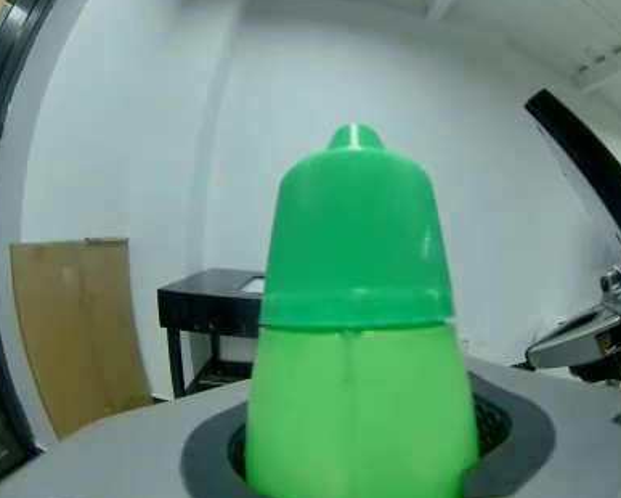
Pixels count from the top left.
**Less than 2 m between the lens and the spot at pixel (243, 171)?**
yep

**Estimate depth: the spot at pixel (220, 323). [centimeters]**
83.0 cm

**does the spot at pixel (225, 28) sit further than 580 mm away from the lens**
yep

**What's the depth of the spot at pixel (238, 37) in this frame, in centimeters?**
118.1 cm

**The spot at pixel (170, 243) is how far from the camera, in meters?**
1.099 m

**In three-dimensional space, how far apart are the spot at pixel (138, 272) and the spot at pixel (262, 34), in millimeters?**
1472 mm

